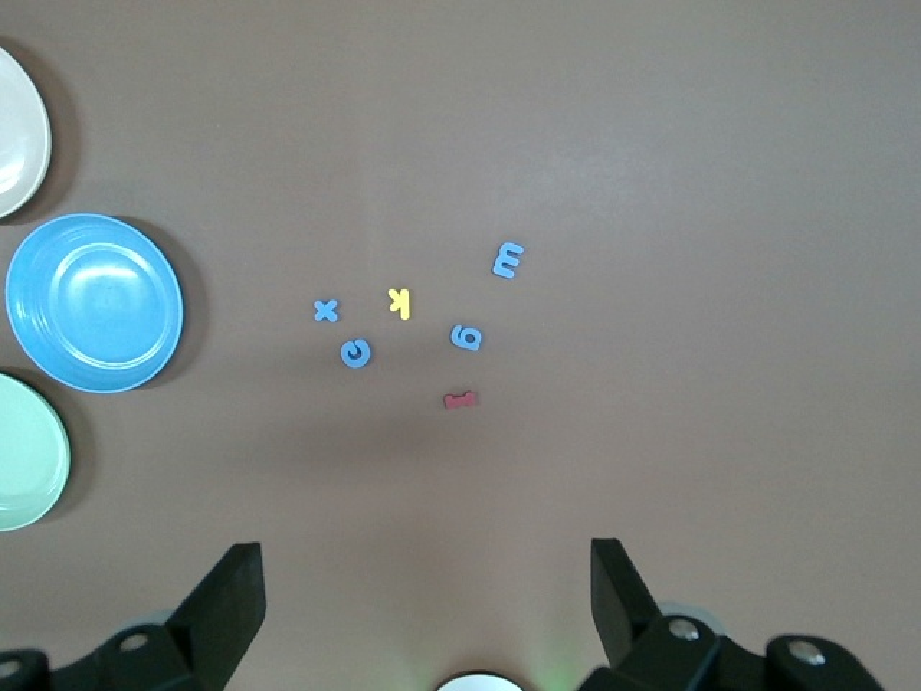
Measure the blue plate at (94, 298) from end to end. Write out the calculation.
Physical size ≈ 20.1 cm
Edges: (28, 236), (160, 369)
Size in pixels = √((160 − 28)² + (369 − 236)²) = 187 px
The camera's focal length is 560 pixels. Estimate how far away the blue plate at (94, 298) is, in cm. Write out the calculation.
Depth = focal length × physical size ÷ size in pixels = 560 × 20.1 ÷ 187 = 60.2 cm
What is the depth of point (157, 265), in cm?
61.2
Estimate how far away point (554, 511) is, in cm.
65.9
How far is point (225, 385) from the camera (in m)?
0.65
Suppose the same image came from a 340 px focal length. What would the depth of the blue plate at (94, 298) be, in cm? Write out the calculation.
Depth = focal length × physical size ÷ size in pixels = 340 × 20.1 ÷ 187 = 36.5 cm
